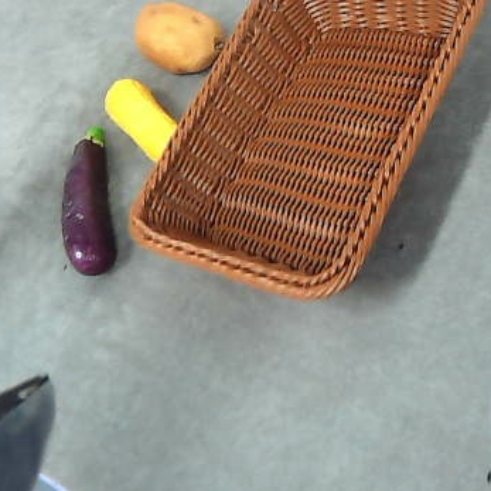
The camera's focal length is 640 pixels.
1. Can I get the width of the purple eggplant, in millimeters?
39
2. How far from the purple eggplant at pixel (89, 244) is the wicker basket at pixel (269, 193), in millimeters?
154
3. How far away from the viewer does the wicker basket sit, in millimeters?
515
